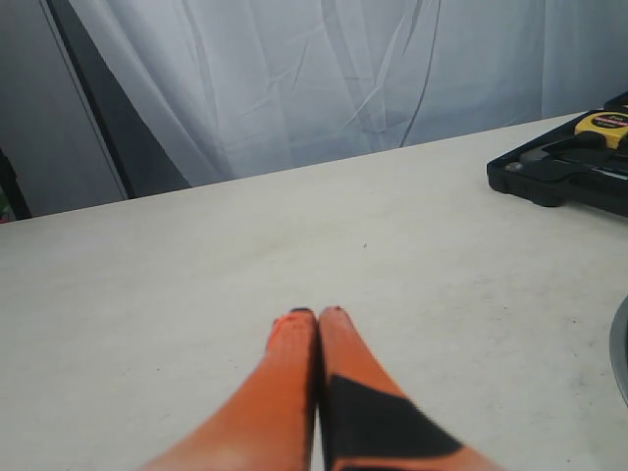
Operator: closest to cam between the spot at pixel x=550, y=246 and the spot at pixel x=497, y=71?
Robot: It's the spot at pixel x=550, y=246.
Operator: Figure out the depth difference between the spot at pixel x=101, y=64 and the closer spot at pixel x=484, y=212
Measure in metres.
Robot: by 0.265m
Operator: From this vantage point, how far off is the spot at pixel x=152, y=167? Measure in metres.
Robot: The depth is 0.885m.
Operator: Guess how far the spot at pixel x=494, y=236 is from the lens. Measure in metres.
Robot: The spot at pixel x=494, y=236 sits about 0.471m away.
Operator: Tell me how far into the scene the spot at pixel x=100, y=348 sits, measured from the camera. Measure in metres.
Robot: About 0.435m from the camera.
